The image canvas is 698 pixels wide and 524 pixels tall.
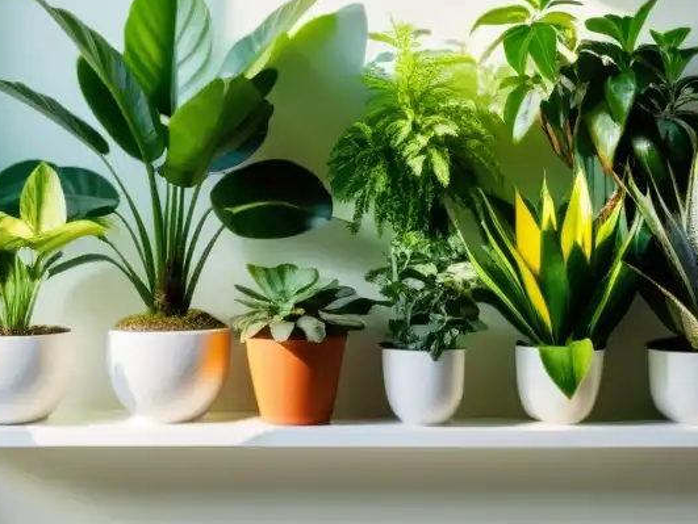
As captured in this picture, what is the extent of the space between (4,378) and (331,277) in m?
0.66

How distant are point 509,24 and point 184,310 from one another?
88 cm

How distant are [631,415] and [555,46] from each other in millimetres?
802

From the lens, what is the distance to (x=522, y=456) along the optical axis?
8.46 feet

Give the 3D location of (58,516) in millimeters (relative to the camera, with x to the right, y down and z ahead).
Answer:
(-603, 527, 2605)

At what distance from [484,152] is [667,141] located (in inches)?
13.9

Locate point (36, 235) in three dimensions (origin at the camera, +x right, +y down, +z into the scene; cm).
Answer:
(-57, -5, 227)

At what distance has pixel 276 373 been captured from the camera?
236 centimetres

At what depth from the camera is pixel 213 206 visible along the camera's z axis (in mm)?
2455

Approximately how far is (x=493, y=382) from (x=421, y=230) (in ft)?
1.30

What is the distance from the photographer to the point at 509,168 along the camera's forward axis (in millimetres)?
2551

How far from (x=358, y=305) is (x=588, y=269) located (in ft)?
1.47

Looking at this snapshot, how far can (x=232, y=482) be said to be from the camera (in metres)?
2.59

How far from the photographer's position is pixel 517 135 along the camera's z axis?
232 cm

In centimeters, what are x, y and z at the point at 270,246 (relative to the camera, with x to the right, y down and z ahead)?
(-16, -3, 257)

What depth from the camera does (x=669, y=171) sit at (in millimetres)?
2336

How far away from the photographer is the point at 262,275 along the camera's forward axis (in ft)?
7.79

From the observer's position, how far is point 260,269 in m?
2.38
